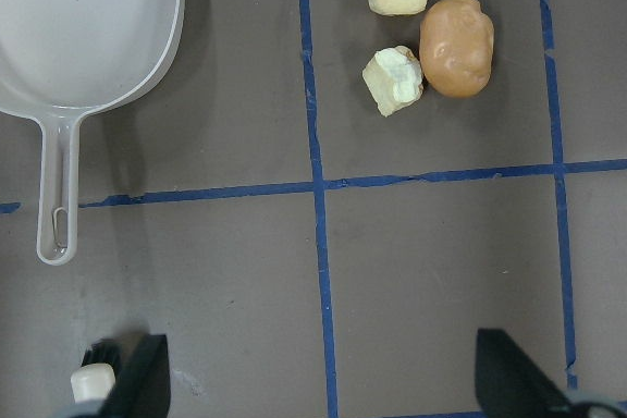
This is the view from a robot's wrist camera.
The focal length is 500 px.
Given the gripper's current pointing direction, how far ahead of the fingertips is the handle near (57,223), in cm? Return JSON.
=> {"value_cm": 28}
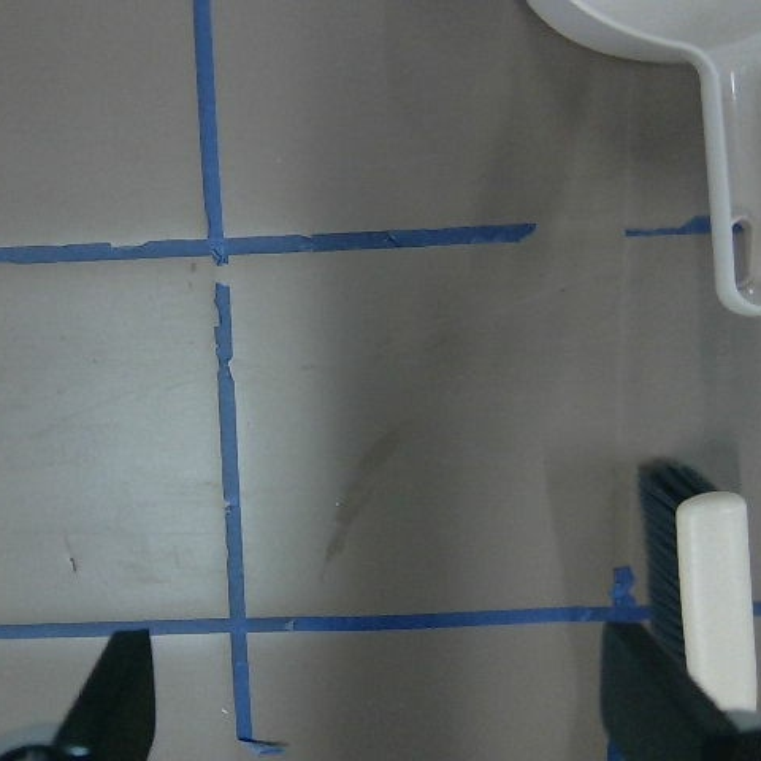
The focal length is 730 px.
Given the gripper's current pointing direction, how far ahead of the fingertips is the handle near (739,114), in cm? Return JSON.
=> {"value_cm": 21}
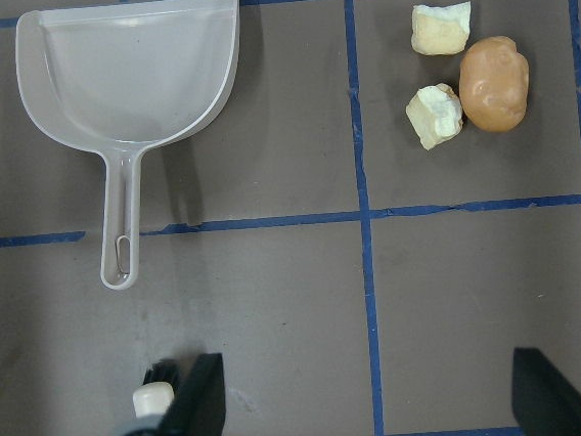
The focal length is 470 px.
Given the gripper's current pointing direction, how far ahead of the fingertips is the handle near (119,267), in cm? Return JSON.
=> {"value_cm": 27}
